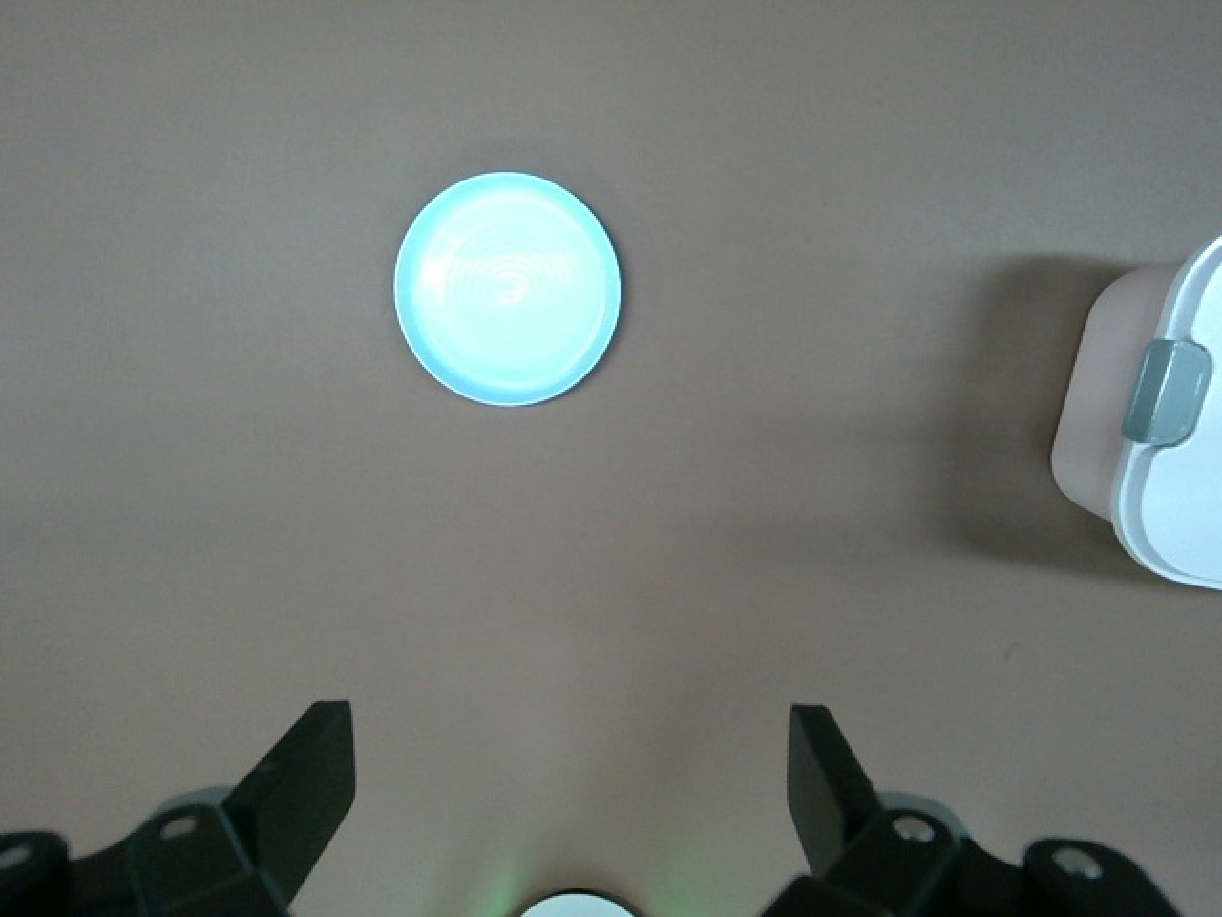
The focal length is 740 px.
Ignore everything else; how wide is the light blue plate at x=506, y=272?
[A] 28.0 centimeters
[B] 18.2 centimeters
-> [B]
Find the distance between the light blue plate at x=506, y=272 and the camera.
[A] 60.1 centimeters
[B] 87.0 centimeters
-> [A]
